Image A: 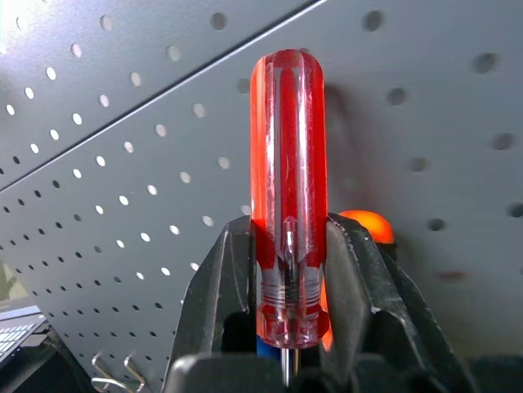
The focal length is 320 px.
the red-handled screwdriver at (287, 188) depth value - 0.093 metres.
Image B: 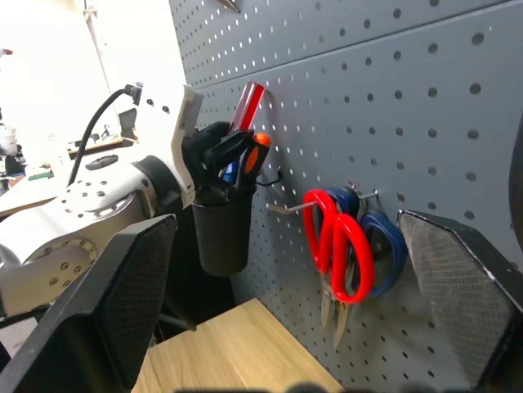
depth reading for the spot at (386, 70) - 0.211 metres.
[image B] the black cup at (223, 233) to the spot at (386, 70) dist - 0.235 metres.
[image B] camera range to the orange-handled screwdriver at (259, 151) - 0.338 metres.
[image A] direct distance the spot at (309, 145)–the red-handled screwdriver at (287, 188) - 0.014 metres.
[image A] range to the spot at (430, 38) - 0.099 metres.
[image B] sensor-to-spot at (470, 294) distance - 0.073 metres.
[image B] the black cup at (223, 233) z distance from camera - 0.367 metres.
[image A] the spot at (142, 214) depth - 0.181 metres.
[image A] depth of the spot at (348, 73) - 0.113 metres.
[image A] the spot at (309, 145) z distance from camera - 0.094 metres.
